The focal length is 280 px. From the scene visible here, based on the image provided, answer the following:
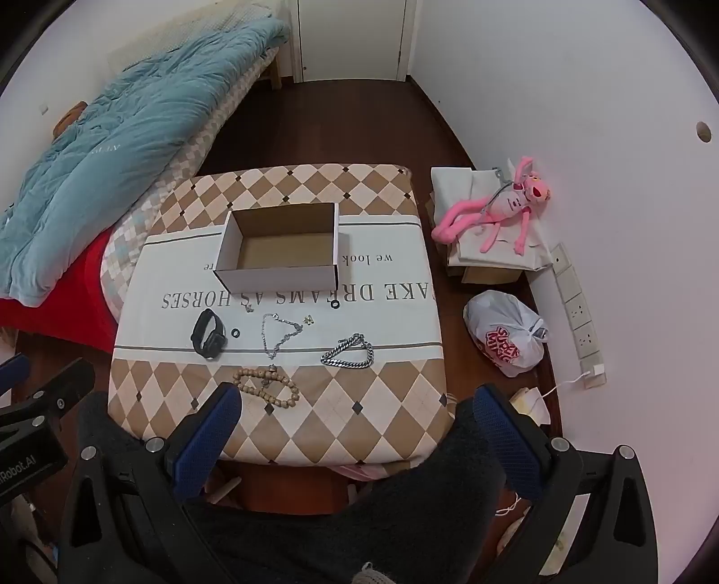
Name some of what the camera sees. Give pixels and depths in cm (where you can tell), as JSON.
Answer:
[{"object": "wooden bead bracelet", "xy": [268, 385]}, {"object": "heavy silver chain bracelet", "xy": [348, 353]}, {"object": "white plastic bag", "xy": [505, 332], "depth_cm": 69.8}, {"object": "pink plush toy", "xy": [503, 208], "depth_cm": 77.6}, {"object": "thin silver necklace", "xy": [279, 332]}, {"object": "black watch band", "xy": [208, 334]}]

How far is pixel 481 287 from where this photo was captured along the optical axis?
931 millimetres

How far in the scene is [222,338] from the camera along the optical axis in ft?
1.220

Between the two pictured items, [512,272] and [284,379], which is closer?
[284,379]

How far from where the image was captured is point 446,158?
128.5cm

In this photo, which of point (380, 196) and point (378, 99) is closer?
point (380, 196)

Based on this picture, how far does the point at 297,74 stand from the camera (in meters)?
1.637

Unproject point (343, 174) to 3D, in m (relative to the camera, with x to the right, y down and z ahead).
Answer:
(-0.029, -0.277, 0.539)

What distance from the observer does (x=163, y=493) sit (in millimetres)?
43

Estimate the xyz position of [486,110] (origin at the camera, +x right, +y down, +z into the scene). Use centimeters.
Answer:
(56.3, -85.1, 89.0)

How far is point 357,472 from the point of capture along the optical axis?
397mm

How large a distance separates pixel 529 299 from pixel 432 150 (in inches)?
38.03

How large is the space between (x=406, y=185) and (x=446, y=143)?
115.1cm

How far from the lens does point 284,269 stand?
14.28 inches

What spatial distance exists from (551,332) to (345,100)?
6.120 feet

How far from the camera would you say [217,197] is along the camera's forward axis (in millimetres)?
509

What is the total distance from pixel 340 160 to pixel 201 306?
1.104 m

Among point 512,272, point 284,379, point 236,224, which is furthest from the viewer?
point 512,272
